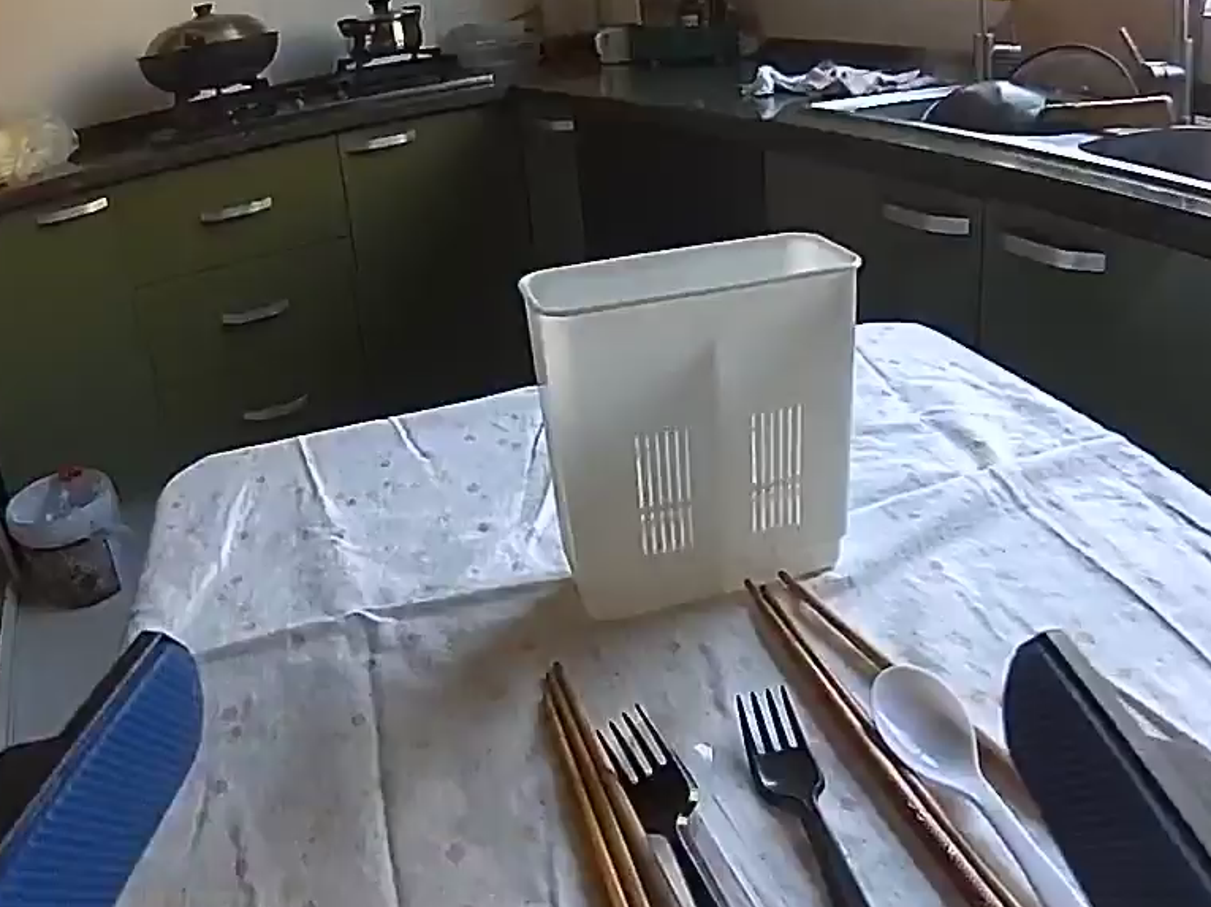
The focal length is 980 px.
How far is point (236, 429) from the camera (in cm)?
201.7
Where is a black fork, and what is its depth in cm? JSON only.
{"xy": [771, 733], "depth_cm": 37.1}
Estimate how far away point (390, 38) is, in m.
2.136
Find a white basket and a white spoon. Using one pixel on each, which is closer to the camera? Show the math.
White basket: at (692, 375), depth ~ 41.1 cm
White spoon: at (922, 719), depth ~ 36.2 cm
Compare the depths: 36.2 < 41.1
Closer to the camera: white spoon
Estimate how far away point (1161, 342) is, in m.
0.800
